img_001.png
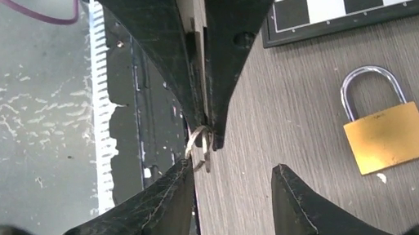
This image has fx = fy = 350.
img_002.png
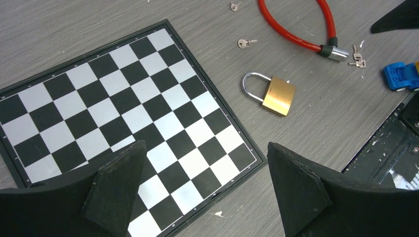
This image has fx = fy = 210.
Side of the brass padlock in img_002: right.
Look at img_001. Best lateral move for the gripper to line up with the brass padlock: right.
